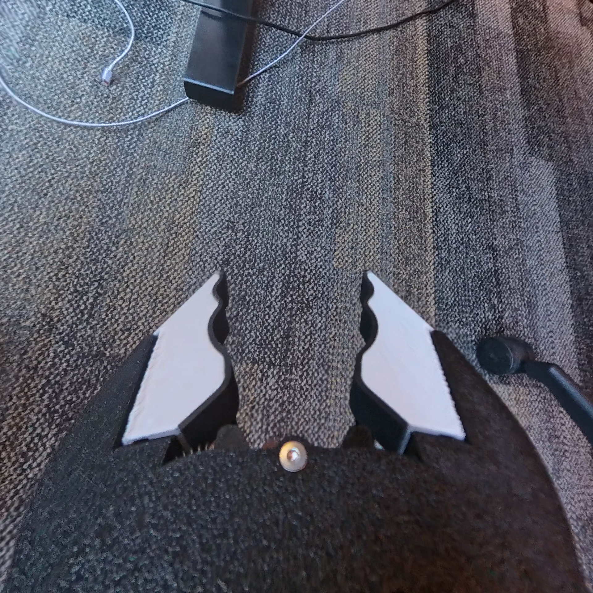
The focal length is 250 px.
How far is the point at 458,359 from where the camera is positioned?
7.9cm

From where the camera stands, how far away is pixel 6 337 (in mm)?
292

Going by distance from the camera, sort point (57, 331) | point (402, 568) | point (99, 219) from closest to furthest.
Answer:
point (402, 568)
point (57, 331)
point (99, 219)

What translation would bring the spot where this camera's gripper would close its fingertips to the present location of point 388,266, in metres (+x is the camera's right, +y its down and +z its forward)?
(0.157, -0.037, 0.271)

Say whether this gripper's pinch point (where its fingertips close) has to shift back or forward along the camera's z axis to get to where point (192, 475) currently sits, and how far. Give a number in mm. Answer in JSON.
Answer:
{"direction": "back", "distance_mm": 104}

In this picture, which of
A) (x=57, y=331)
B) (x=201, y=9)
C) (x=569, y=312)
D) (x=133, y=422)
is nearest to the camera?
(x=133, y=422)

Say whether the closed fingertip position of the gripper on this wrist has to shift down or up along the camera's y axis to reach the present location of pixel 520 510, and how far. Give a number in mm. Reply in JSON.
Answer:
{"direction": "down", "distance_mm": 55}

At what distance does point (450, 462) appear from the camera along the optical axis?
0.06 metres

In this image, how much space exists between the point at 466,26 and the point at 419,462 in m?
0.95

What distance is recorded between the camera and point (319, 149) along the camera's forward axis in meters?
0.44

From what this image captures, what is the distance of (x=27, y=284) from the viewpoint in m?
0.31

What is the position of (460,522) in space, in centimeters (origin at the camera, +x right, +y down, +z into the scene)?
(2.8, 3.9, 4.3)

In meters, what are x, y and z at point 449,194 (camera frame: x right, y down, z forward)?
(0.297, -0.199, 0.483)

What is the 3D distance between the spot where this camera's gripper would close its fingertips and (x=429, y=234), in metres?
0.40

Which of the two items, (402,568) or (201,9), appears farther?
(201,9)

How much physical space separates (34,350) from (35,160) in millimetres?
255

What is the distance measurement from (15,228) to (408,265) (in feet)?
1.85

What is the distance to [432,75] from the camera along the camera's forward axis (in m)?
0.54

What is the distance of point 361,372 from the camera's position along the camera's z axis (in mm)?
75

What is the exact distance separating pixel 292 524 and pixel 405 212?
49.5 centimetres

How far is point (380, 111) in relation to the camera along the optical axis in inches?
19.20

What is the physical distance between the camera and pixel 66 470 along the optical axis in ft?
0.17

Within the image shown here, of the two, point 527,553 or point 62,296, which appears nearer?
point 527,553

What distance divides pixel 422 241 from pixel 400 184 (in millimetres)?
114

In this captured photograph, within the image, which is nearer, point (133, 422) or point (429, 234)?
point (133, 422)

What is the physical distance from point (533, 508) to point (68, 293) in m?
0.43

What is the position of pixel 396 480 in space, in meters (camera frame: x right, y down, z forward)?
(0.019, 0.036, 0.048)
